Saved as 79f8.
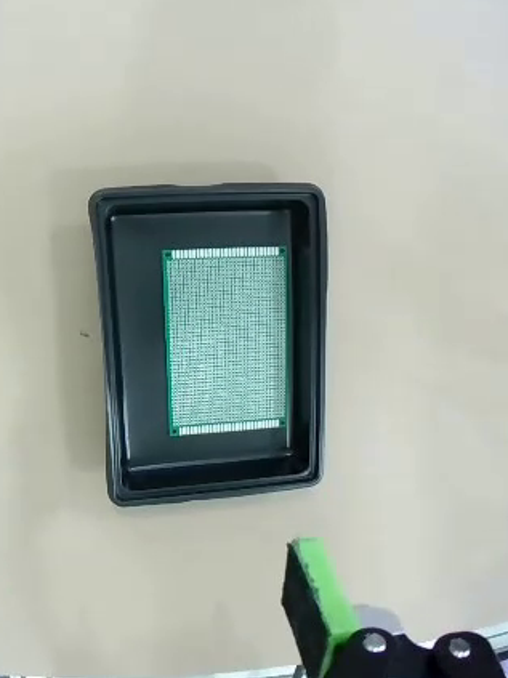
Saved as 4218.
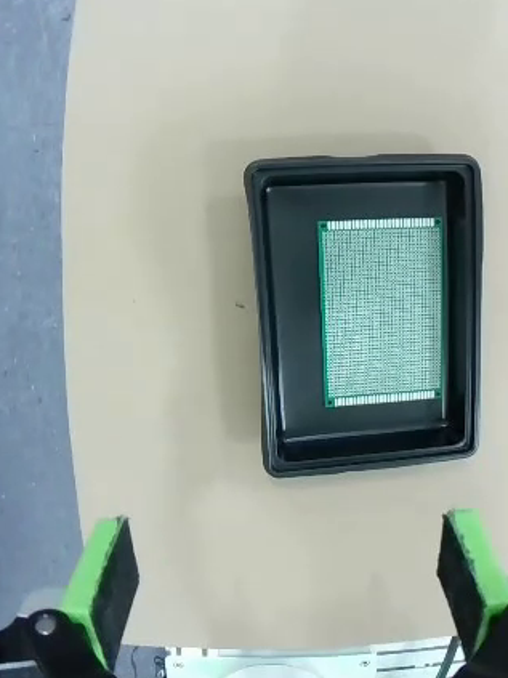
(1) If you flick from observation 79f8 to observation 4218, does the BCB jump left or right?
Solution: right
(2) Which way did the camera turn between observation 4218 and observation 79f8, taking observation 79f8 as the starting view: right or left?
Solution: left
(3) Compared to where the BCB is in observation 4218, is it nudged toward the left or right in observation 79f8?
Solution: left
